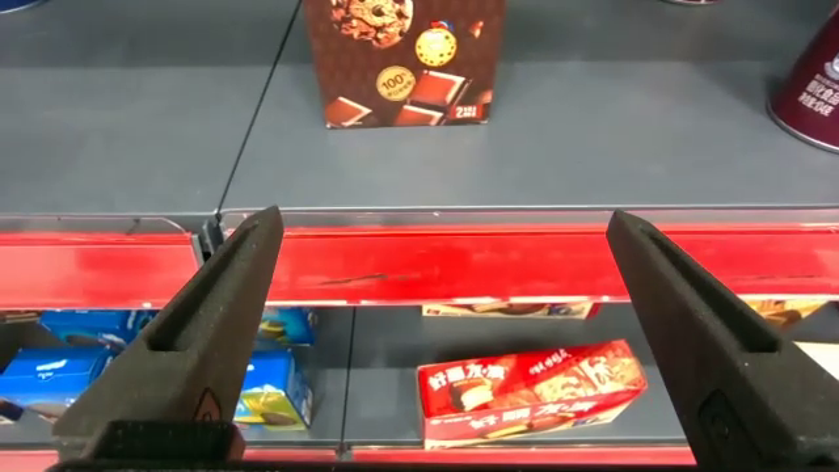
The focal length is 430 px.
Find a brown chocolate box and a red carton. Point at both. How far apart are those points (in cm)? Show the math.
Brown chocolate box: pixel (403, 59), depth ≈ 20.5 cm
Red carton: pixel (532, 380), depth ≈ 43.7 cm
Difference in the image plane ≈ 26.5 cm
Depth difference = 43.7 - 20.5 = 23.2 cm
Straight-line distance = √(difference in the image plane² + depth difference²) = √(26.5² + 23.2²) = 35.2 cm
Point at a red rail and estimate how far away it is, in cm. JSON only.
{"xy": [446, 262], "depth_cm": 20.5}
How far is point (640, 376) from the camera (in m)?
0.433
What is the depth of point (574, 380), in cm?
43.4
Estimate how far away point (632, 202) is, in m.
0.197
